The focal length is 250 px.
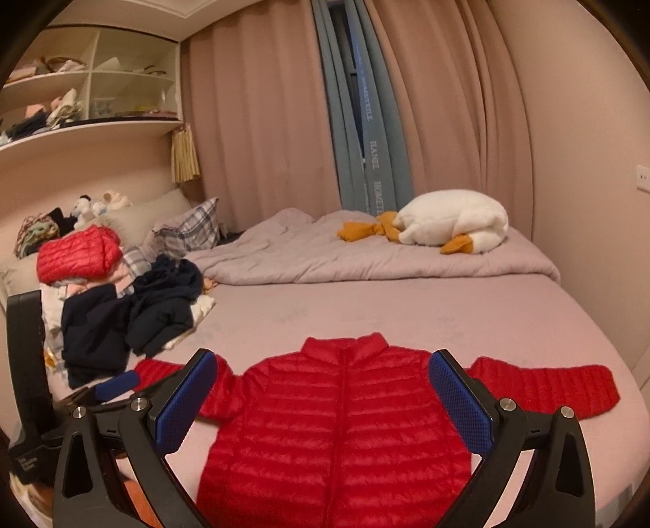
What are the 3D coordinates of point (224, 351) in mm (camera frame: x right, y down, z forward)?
(-271, 196, 619)

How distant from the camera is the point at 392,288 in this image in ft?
2.605

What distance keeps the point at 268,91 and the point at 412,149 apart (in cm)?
98.5

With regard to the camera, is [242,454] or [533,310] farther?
[533,310]

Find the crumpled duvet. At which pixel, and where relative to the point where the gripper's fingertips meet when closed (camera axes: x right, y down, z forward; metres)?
[365,256], offset (0.147, -0.116, 0.771)

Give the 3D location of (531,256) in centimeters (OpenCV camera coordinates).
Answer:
(75.8, -8.4, 68.8)

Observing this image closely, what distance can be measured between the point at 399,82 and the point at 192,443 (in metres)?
1.731

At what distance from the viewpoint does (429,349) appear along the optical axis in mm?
516

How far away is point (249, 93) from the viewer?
4.174 ft

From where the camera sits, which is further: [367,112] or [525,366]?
[367,112]

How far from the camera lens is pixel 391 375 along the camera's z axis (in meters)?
0.438

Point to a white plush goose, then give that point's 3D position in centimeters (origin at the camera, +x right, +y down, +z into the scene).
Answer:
[451,222], at (46.3, -20.6, 82.0)

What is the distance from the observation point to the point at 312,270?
3.037 feet

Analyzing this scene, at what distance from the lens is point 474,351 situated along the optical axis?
0.471 meters

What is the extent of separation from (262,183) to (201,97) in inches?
34.51

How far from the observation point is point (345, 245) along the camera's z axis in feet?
3.514

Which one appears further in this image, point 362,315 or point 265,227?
point 265,227

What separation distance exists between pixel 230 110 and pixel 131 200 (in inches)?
35.21

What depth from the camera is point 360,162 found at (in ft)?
4.488
